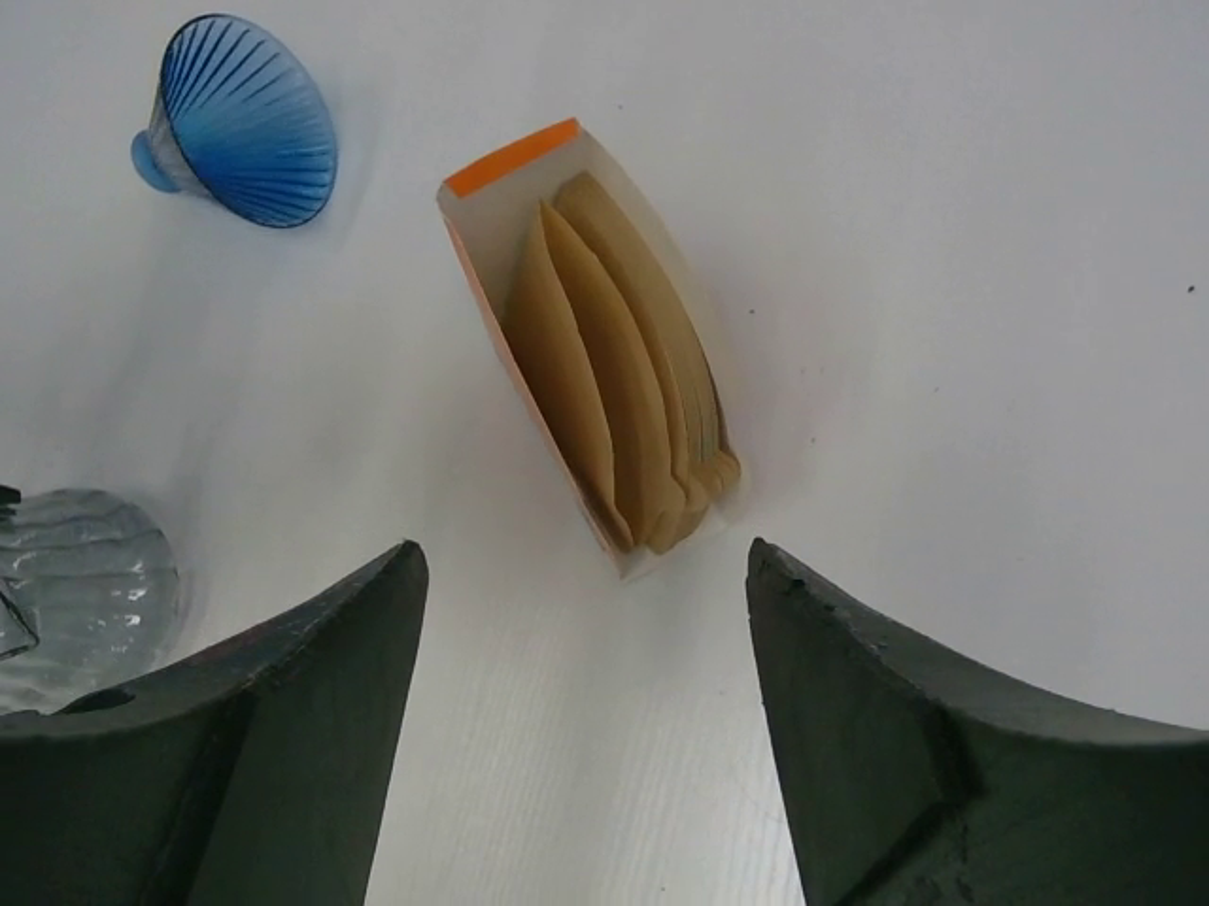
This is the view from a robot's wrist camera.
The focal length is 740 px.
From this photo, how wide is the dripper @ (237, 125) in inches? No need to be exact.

4

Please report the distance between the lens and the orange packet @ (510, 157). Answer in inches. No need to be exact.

9

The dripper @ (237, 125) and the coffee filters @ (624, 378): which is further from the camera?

dripper

